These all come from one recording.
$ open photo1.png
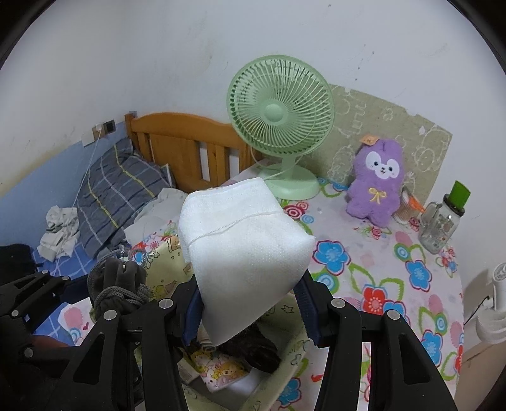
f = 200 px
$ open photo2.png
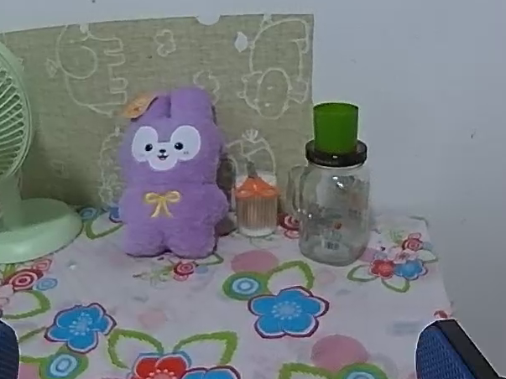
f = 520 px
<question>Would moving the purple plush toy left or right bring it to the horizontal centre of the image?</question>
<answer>right</answer>
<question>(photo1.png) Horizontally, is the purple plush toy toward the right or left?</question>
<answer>right</answer>
